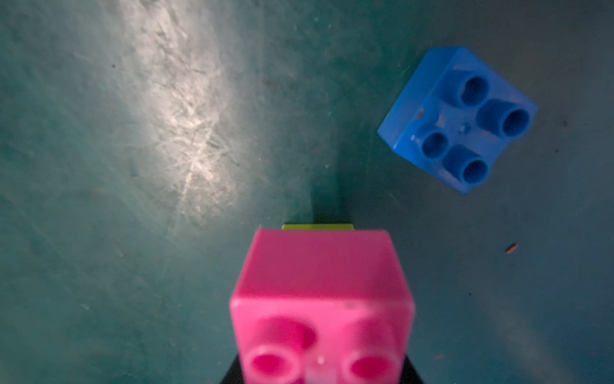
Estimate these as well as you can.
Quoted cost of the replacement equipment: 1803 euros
Question: What distance separates the blue brick located at [456, 118] from the surface at [315, 203]? I need it in cm. Just the number.
Answer: 5.8

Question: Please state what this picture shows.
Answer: The picture shows a pink toy brick close to the camera and a blue toy brick resting on a scratched, dark blue-green surface.

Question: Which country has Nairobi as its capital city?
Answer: Kenya

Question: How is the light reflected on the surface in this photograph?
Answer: A bright, whitish glare appears on the upper left part of the surface.

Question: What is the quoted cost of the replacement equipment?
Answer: The quoted cost is 1803 euros.

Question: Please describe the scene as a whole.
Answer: A worn, blue-green surface is viewed from above, with scratches and a few small specks on it. A blue toy brick with four studs lies at the upper right, while a pink brick appears at the bottom centre, nearer the camera. A sliver of yellow-green is visible just behind the pink brick, and dark shapes appear on either side of its lower part.

